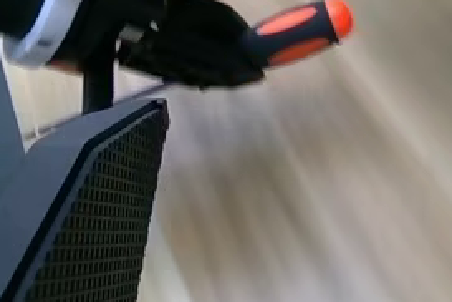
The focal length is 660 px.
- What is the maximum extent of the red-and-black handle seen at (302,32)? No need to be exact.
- Around 0.05 metres, longest side.
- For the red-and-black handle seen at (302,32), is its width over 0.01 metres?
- Yes
